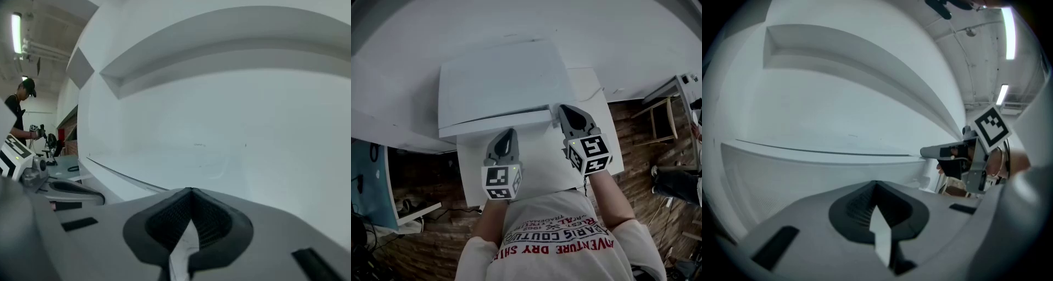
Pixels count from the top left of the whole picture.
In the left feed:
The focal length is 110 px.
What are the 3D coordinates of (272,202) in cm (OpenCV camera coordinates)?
(35.9, 25.0, 27.7)

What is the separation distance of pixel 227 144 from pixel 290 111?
0.265m

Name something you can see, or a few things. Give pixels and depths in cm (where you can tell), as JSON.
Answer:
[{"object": "person", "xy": [18, 105]}, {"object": "white casing", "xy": [252, 131], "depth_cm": 31.0}]

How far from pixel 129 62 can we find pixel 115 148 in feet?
1.757

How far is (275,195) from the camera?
0.892 ft

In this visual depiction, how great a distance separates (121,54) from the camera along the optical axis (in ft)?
1.376

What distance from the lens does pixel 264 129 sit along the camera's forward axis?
287mm

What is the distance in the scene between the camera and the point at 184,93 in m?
0.438

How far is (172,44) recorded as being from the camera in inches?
14.67

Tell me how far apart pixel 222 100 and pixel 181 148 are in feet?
0.851

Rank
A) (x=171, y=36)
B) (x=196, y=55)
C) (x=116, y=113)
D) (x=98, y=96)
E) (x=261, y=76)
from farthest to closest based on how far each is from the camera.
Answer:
(x=116, y=113) → (x=98, y=96) → (x=196, y=55) → (x=171, y=36) → (x=261, y=76)

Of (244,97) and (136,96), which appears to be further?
(136,96)

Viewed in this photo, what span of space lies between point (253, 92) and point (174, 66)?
371 millimetres

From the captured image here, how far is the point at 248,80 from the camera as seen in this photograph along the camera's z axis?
0.980 feet

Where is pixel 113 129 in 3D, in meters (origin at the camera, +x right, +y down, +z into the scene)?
(-0.420, -0.065, 0.687)

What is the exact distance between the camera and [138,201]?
84 mm

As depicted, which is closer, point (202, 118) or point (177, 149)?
point (202, 118)

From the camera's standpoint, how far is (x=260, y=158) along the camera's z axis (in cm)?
30.0
